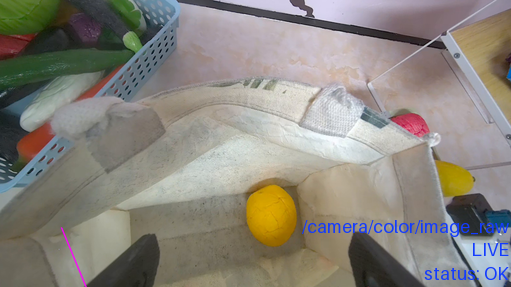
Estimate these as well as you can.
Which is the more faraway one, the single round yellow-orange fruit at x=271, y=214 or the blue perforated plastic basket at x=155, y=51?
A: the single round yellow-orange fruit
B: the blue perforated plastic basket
B
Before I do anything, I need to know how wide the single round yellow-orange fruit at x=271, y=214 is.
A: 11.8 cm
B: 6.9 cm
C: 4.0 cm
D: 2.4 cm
B
